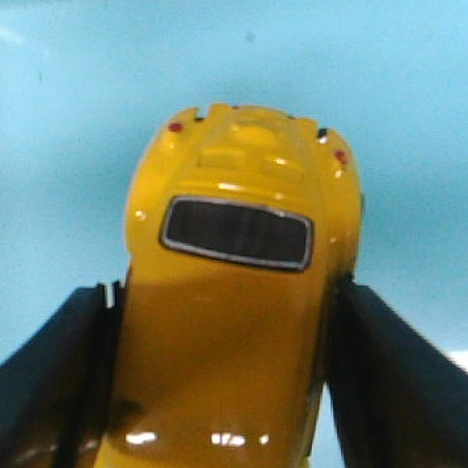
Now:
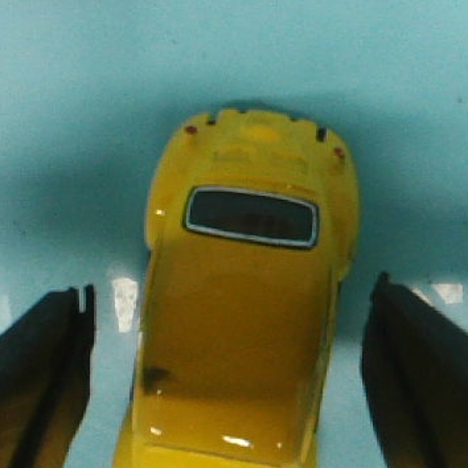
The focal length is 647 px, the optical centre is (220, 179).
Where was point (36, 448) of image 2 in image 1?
on the gripper
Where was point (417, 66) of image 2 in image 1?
hidden
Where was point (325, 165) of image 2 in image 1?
moved
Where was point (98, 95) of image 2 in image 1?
hidden
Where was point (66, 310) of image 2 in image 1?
on the gripper
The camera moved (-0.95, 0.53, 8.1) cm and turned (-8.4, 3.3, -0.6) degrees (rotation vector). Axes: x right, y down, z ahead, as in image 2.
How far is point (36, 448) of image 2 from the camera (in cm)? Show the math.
In image 1: it moves with the camera, so can't triangulate
Depth by eye: about 9.6 cm
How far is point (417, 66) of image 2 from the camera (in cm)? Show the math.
In image 1: hidden, so can't triangulate
Depth by eye: about 15.2 cm
